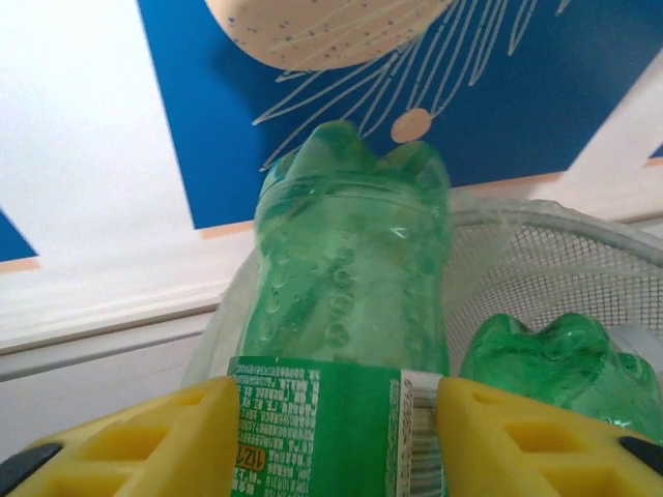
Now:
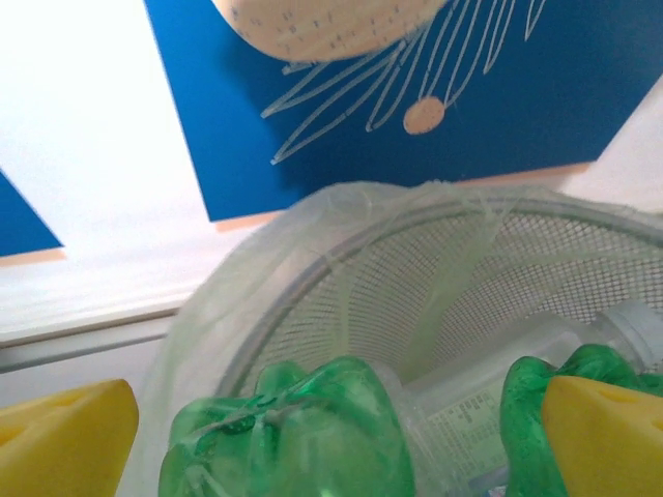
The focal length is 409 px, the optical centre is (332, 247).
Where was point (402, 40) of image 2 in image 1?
[394, 52]
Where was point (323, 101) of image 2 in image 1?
[315, 110]
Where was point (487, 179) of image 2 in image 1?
[467, 187]
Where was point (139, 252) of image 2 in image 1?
[119, 260]
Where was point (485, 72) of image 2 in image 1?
[471, 85]
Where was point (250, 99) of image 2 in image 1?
[241, 107]
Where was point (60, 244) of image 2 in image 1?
[35, 254]
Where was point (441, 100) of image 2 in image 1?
[428, 111]
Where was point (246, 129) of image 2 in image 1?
[236, 137]
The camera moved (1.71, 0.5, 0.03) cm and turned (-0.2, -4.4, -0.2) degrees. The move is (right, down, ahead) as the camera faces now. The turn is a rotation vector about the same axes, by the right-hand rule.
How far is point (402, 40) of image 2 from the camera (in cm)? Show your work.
Same point in image 1: (394, 52)
Lens distortion: small
Corrected for the turn = (394, 52) rotated by (0.2, 4.4, 0.2) degrees = (427, 48)
Parallax in x = 427 − 402 = 25 px
Pixels from centre = 427 − 332 = 95 px
Depth = (focal length × move right − pixels from centre × move ahead) ÷ parallax = (409 × 1.71 − 95 × 0.03) ÷ 25 = (699.39 − 2.85) ÷ 25 = 696.54 ÷ 25 = 27.9 cm
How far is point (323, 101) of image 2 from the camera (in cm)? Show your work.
Same point in image 1: (315, 110)
Lens distortion: small
Corrected for the turn = (315, 110) rotated by (0.2, 4.4, 0.2) degrees = (347, 108)
Parallax in x = 347 − 323 = 24 px
Pixels from centre = 347 − 332 = 15 px
Depth = (focal length × move right − pixels from centre × move ahead) ÷ parallax = (409 × 1.71 − 15 × 0.03) ÷ 24 = (699.39 − 0.45) ÷ 24 = 698.94 ÷ 24 = 29.1 cm
